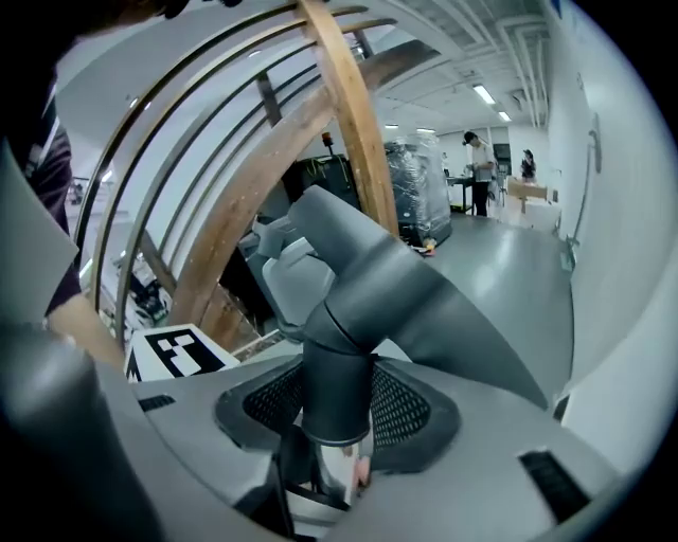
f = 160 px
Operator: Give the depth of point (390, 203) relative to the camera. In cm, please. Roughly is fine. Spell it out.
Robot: eighty-nine centimetres
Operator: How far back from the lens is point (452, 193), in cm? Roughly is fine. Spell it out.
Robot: two hundred forty-three centimetres
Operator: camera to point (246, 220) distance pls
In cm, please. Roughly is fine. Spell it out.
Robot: sixty-nine centimetres
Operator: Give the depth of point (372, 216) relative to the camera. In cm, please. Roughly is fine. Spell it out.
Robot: ninety-two centimetres
